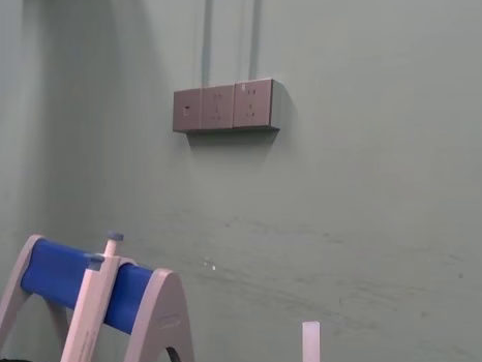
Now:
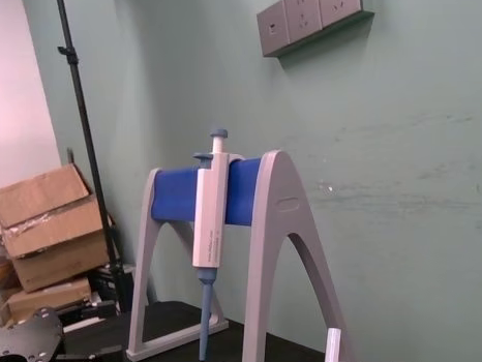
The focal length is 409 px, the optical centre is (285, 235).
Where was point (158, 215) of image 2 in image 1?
[29, 288]
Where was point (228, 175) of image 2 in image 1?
[115, 278]
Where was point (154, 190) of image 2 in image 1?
[30, 259]
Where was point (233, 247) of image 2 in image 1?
hidden
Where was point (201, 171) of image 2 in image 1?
[88, 272]
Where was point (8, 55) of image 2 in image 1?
out of view
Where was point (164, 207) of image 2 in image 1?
[38, 281]
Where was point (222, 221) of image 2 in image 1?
[101, 322]
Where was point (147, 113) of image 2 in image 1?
[35, 138]
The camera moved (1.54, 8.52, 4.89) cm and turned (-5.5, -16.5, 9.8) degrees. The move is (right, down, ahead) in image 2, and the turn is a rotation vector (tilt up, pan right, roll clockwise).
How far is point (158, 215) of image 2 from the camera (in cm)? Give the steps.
Same point in image 1: (29, 288)
Lens distortion: small
Corrected for the turn = (29, 288) rotated by (5.5, 16.5, -9.8) degrees = (180, 273)
Parallax in y = 273 − 215 = 58 px
Pixels from centre = 273 − 235 = 38 px
Depth = (focal length × move down − pixels from centre × move ahead) / parallax = (409 × 8.52 − 38 × 4.89) / 58 = (3484.68 − 185.82) / 58 = 3298.86 / 58 = 56.9 cm
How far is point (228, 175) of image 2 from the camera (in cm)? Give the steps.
Same point in image 1: (115, 278)
Lens distortion: small
Corrected for the turn = (115, 278) rotated by (5.5, 16.5, -9.8) degrees = (247, 253)
Parallax in y = 253 − 175 = 78 px
Pixels from centre = 253 − 235 = 18 px
Depth = (focal length × move down − pixels from centre × move ahead) / parallax = (409 × 8.52 − 18 × 4.89) / 78 = (3484.68 − 88.02) / 78 = 3396.66 / 78 = 43.5 cm
